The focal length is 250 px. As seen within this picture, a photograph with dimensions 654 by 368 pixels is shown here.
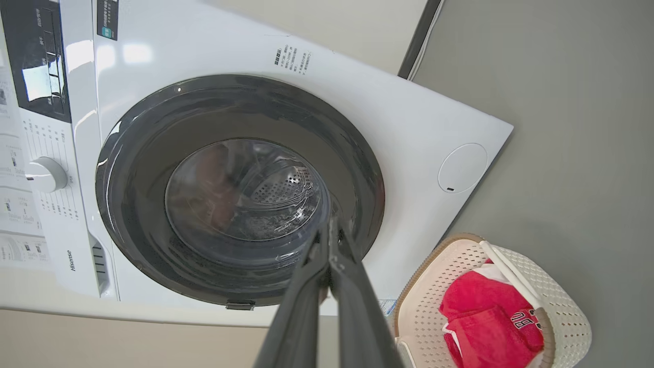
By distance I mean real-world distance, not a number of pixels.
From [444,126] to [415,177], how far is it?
0.300 ft

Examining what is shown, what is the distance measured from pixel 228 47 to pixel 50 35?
21.4 cm

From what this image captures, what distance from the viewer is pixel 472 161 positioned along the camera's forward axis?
1.380 ft

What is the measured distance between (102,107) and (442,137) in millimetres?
490

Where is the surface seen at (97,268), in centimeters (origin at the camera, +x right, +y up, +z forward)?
(-42.3, -15.7, 45.2)

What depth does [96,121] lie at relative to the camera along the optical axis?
0.337 meters

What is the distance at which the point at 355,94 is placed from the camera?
35.0cm

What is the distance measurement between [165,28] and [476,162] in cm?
49.2

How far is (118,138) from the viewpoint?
1.060 ft

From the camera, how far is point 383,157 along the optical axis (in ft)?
1.300

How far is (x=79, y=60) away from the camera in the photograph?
302 mm

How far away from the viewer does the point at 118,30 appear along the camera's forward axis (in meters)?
0.292

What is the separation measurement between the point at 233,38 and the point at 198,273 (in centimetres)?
39.7

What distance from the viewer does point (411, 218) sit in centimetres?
46.8

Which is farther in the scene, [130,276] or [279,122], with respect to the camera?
[130,276]

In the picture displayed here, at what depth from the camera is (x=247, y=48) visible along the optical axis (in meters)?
0.318

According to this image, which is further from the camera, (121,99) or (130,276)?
(130,276)

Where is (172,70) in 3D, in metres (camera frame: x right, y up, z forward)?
(-0.198, 0.146, 0.320)

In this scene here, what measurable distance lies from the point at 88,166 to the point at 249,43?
1.016 feet

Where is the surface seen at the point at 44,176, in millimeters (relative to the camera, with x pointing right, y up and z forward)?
(-414, 12, 352)

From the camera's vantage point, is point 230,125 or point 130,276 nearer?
point 230,125
